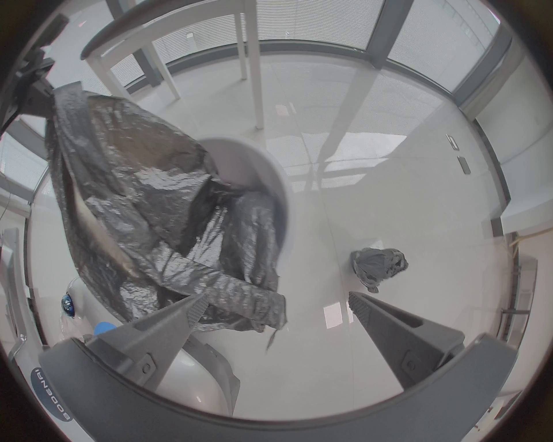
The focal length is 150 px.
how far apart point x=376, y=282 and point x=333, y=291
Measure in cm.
13.2 centimeters
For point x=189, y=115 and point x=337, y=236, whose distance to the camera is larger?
point x=189, y=115
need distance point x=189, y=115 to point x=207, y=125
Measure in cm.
12.5 centimeters
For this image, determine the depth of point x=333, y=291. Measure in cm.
36.2 centimeters
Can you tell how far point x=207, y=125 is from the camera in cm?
46.2 centimeters
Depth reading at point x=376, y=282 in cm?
25.8 centimeters
